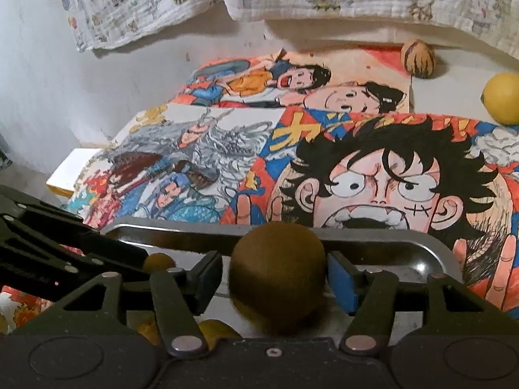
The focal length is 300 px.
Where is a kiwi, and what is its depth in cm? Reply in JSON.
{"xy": [278, 263], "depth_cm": 13.4}
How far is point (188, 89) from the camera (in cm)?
46.0
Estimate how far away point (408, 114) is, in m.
0.281
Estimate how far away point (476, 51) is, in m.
0.309
